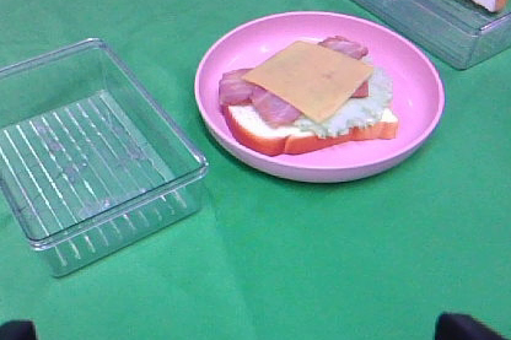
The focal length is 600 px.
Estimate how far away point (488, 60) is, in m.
0.590
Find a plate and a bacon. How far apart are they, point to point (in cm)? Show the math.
Plate: at (253, 42), depth ≈ 57.7 cm
Bacon: at (234, 88), depth ≈ 52.2 cm
Gap across the image ≈ 5.7 cm
Depth gap = 57.7 − 52.2 = 5.5 cm
Total distance = √(gap across the image² + depth gap²) = √(5.7² + 5.5²) = 7.9 cm
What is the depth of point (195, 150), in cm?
44.0
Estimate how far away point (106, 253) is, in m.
0.437
